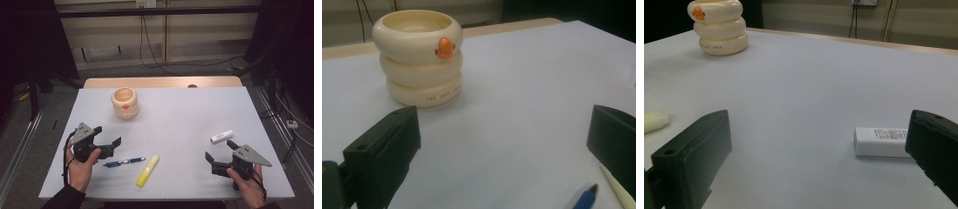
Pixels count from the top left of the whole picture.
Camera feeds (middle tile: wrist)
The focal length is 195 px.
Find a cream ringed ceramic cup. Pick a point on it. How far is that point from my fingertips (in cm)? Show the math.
Where the fingertips would meet: pixel (501, 114), depth ≈ 11.4 cm
Cream ringed ceramic cup: pixel (418, 57), depth ≈ 20.3 cm
Forward = object depth - fingertip depth = 20.3 - 11.4 = 8.9 cm
Right of the fingertips ≈ -8.0 cm
Down from the fingertips ≈ -5.4 cm
Distance = √(forward² + right² + down²) = √(8.9² + (-8.0)² + (-5.4)²) = 13.1 cm
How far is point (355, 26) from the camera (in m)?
1.18
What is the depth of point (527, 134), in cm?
24.0
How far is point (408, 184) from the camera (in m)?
0.18
